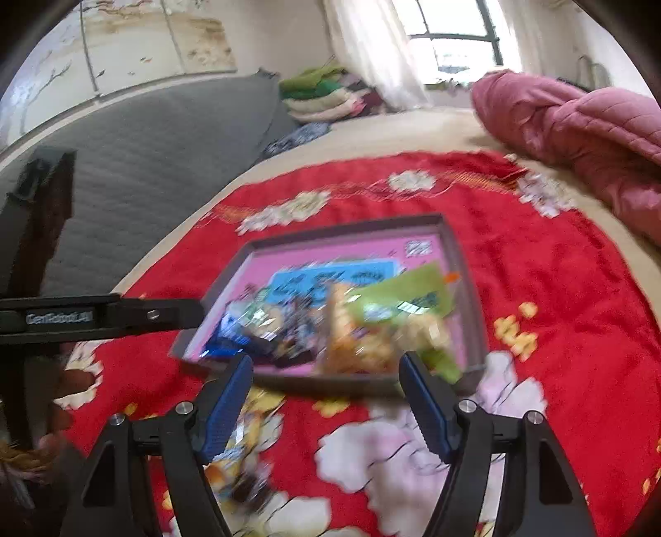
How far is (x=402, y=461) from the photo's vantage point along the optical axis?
13.6 cm

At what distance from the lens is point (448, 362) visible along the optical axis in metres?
0.140

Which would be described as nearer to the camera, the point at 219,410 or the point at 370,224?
the point at 219,410

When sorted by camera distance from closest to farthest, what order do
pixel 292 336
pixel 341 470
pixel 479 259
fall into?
pixel 341 470
pixel 292 336
pixel 479 259

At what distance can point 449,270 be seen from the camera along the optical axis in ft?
0.825

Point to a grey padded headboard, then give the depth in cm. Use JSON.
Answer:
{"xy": [145, 165], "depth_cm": 61.1}

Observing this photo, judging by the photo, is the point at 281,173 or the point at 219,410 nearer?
the point at 219,410

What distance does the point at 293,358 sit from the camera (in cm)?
22.0

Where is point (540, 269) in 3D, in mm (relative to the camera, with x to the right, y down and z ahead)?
(231, -21, 202)

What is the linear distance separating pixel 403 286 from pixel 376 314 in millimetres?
33

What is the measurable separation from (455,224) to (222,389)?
335mm

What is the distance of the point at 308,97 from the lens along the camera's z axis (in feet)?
4.764

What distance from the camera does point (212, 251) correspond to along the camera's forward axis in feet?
1.507

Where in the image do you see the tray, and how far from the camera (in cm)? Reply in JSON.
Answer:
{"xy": [471, 289], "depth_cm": 19.0}

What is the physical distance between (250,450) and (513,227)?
1.283ft

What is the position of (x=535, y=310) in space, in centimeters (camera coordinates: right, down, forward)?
(19.4, 2.0, 17.7)

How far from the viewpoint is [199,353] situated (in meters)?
0.260

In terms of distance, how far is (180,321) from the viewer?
0.416 feet

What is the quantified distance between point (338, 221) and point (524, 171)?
357 mm
